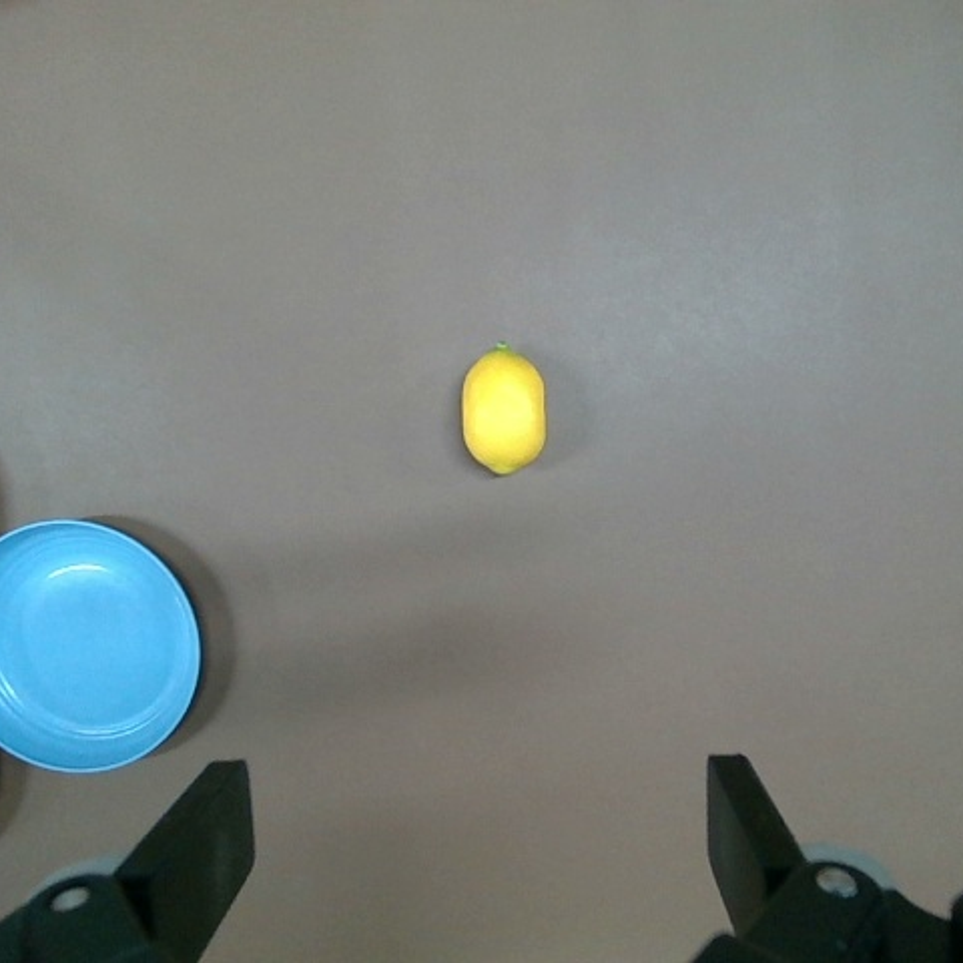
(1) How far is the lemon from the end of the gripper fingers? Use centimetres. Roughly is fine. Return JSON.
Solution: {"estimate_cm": 39}
